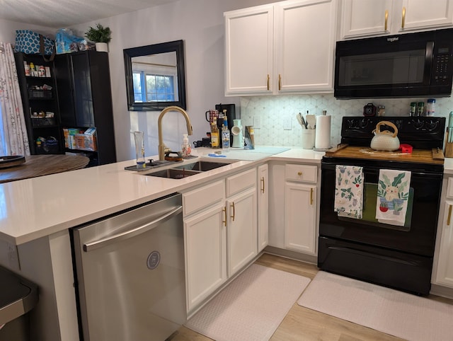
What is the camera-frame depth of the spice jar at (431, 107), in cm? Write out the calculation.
Edge pixels: (431, 98), (429, 116)
Physical size parallel to the image plane ≈ 13.5 cm
Apparent size = √((431 − 429)² + (116 − 98)²) = 18 px
Focal length ≈ 320 px
Depth = focal length × physical size / apparent size = 320 × 13.5 / 18 = 240.0 cm
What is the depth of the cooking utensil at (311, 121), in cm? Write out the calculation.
Edge pixels: (310, 114), (310, 129)
Physical size parallel to the image plane ≈ 13.2 cm
Apparent size = 129 − 114 = 15 px
Depth = focal length × physical size / apparent size = 320 × 13.2 / 15 = 281.6 cm
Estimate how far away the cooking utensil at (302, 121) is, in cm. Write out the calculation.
Edge pixels: (298, 112), (306, 128)
Physical size parallel to the image plane ≈ 16.4 cm
Apparent size = √((306 − 298)² + (128 − 112)²) = 18 px
Depth = focal length × physical size / apparent size = 320 × 16.4 / 18 = 291.6 cm
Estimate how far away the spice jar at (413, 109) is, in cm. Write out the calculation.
Edge pixels: (413, 101), (412, 116)
Physical size parallel to the image plane ≈ 11.4 cm
Apparent size = √((413 − 412)² + (116 − 101)²) = 15 px
Depth = focal length × physical size / apparent size = 320 × 11.4 / 15 = 243.2 cm
